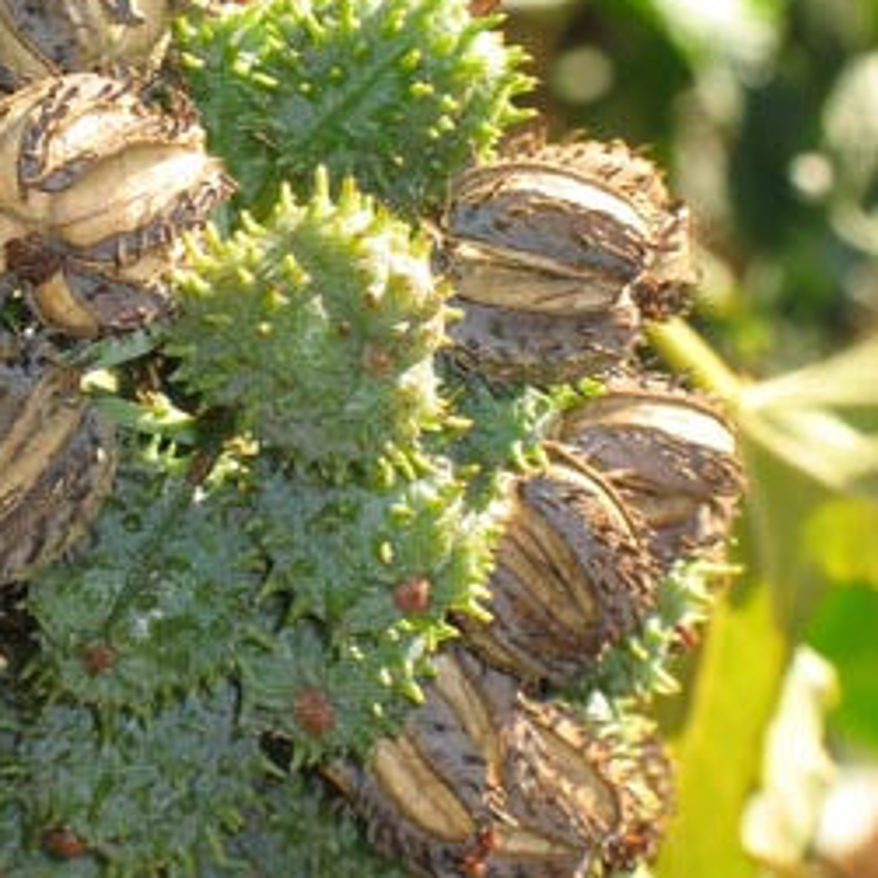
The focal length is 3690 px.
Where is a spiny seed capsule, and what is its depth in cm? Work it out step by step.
Pixel: (508, 792)
Edge pixels: (337, 764), (659, 823)
Apparent span = sqrt((659 - 337)**2 + (823 - 764)**2) = 327 px
Physical span ~ 2.5 cm
Distance from the camera = focal length * physical span / apparent span = 3690 * 2.5 / 327 = 28.2 cm
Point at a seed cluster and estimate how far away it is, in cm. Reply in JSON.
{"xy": [257, 463], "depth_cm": 27.3}
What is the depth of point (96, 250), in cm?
26.2
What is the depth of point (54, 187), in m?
0.26
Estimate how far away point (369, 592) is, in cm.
26.5
